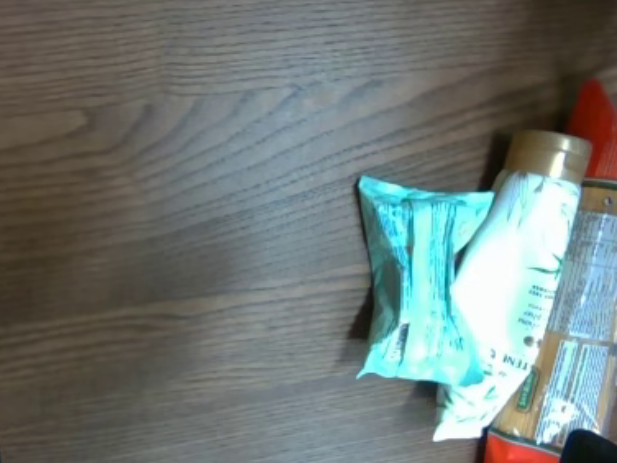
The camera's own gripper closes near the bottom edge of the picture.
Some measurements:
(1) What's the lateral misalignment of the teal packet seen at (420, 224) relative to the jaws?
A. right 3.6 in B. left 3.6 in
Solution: A
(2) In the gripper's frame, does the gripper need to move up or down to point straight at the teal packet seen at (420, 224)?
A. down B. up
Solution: A
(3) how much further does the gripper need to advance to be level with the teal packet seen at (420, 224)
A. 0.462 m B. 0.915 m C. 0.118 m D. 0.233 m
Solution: D
